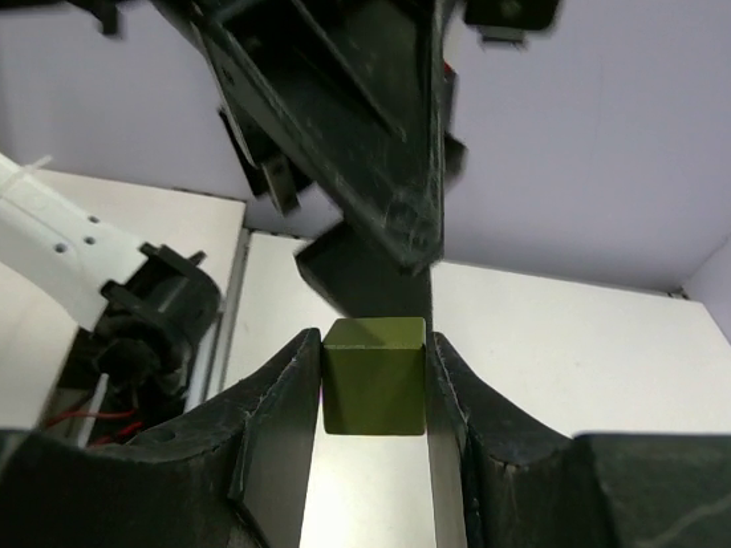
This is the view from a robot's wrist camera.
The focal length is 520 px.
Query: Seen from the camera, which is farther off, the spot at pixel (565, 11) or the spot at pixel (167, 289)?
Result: The spot at pixel (565, 11).
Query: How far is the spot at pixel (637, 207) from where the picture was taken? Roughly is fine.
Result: 29 inches.
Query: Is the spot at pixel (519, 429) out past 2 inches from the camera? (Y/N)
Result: Y.
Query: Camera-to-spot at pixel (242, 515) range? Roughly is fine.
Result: 3 inches.
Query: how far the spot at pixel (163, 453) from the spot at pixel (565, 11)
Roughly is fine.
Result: 25 inches.
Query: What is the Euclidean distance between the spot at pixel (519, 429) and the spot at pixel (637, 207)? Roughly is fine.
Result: 30 inches.
